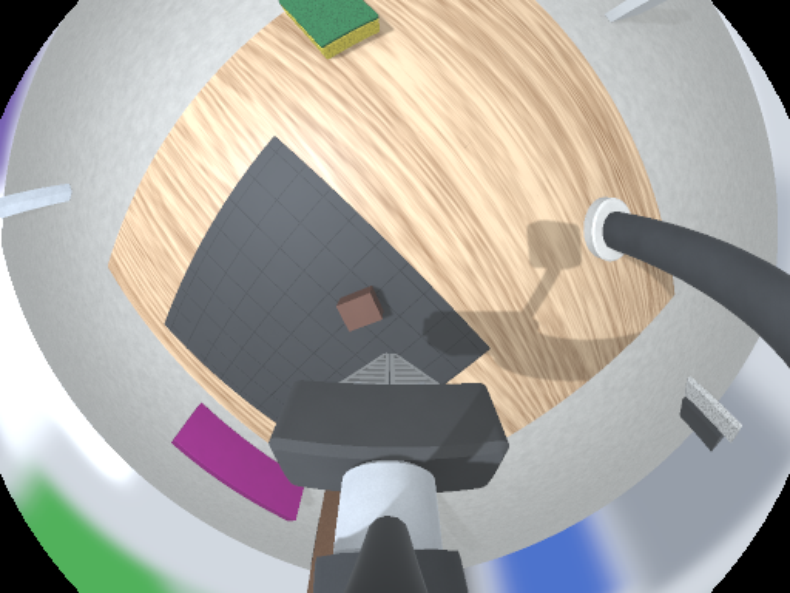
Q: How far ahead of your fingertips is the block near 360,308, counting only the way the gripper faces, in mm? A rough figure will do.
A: About 116 millimeters
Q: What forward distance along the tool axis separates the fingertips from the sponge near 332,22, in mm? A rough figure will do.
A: About 122 millimeters
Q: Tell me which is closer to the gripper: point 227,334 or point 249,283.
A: Point 249,283
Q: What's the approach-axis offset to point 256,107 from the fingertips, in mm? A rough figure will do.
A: About 156 millimeters
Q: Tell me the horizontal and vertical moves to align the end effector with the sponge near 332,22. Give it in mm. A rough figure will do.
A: Left 63 millimeters and up 318 millimeters
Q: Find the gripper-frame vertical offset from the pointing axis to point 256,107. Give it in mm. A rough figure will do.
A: Up 232 millimeters
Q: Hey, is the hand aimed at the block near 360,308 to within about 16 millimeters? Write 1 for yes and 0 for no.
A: 0
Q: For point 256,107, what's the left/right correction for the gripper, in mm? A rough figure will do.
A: Left 164 millimeters
